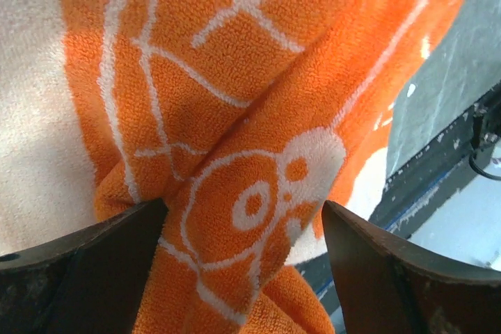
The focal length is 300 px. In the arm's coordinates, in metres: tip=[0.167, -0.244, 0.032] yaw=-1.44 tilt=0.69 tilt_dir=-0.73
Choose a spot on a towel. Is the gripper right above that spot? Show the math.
Towel: at (202, 104)
Going straight down, the gripper lands at: (240, 204)
Gap right in the image ~ -0.017 m
Gap up in the image ~ 0.053 m
Image right, in the arm's axes = (cos(yaw), sin(yaw)) = (cos(-1.44), sin(-1.44)) = (0.130, -0.991)
Image up, in the arm's axes = (-sin(yaw), cos(yaw)) = (0.991, 0.130)
Move = gap right * image right + gap up * image up = -0.017 * (0.130, -0.991) + 0.053 * (0.991, 0.130) = (0.050, 0.024) m
Target = tip + move = (0.167, -0.244) + (0.050, 0.024) = (0.217, -0.220) m
Length of the move = sqrt(0.050**2 + 0.024**2) = 0.055 m
Lined up (within 0.02 m)? 0.055 >= 0.02, so no
